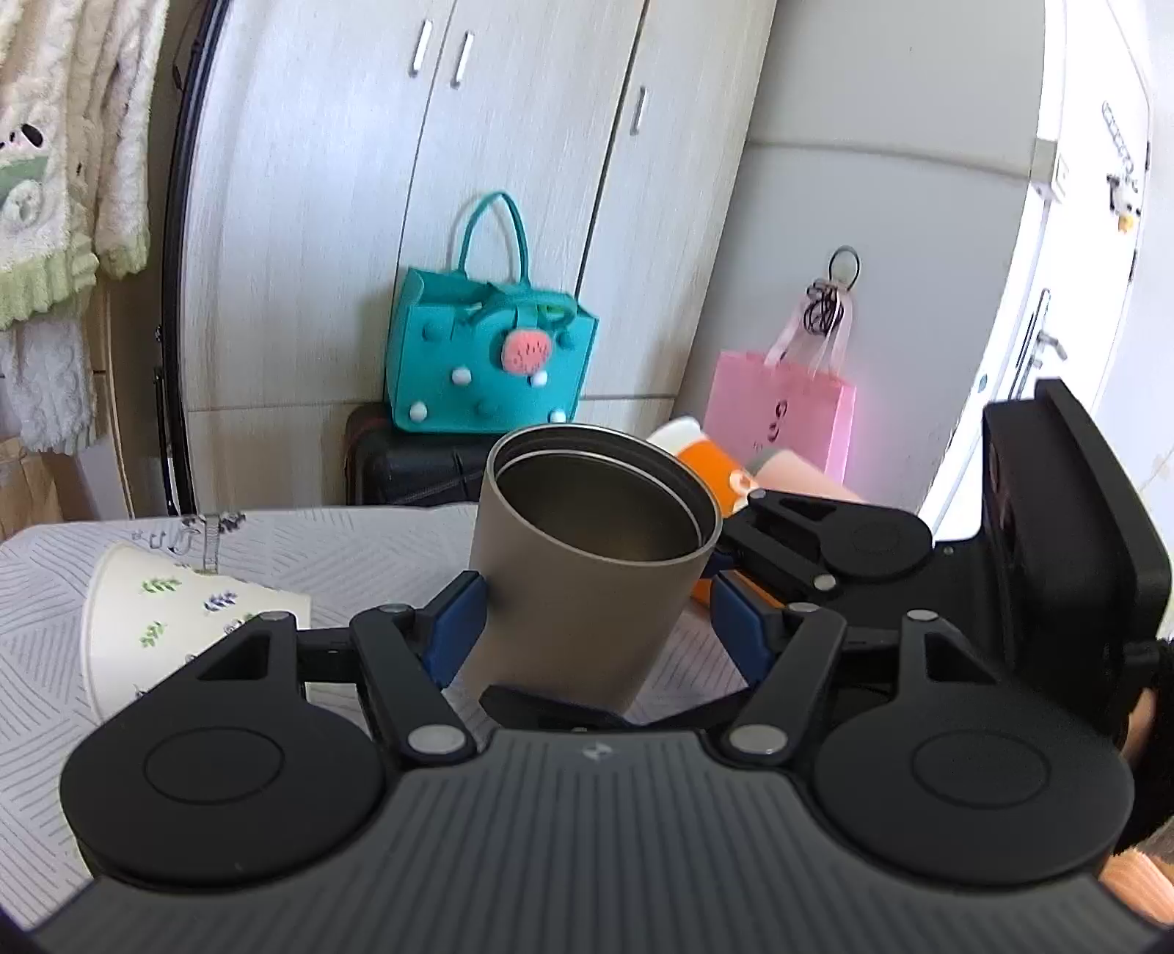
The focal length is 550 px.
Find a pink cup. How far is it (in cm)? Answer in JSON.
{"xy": [793, 470], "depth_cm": 38.1}
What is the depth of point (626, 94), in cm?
85.0
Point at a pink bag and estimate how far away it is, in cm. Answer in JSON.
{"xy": [778, 411], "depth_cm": 97.2}
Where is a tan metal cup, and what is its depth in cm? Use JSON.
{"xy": [588, 565], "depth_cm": 13.8}
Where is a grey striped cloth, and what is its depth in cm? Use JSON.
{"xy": [353, 543], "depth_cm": 27.3}
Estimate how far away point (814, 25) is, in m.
0.852
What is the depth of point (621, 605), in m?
0.144
